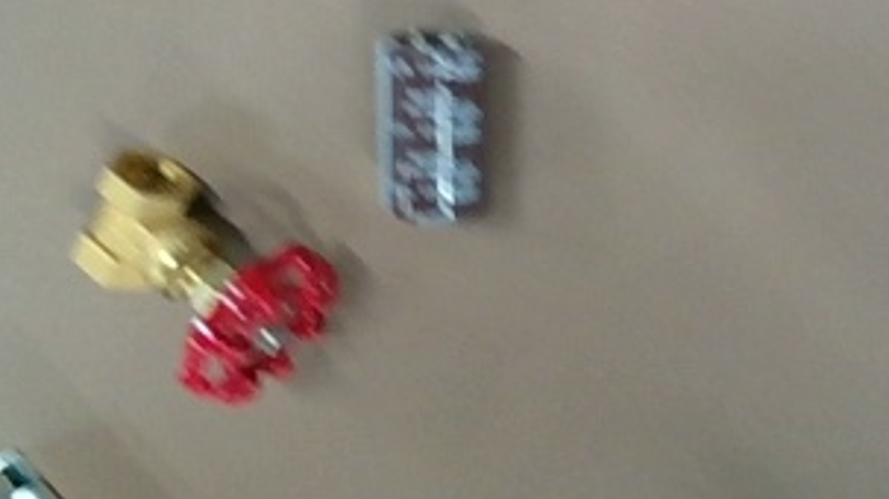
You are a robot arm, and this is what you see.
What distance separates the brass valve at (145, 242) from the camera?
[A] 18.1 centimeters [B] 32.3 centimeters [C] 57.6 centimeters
[B]
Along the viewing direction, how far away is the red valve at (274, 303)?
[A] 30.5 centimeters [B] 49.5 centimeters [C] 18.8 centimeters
[A]
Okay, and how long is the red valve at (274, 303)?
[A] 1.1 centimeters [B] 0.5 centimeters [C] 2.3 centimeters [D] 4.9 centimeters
[D]
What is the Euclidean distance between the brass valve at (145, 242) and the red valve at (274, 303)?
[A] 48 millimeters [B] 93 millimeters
[A]
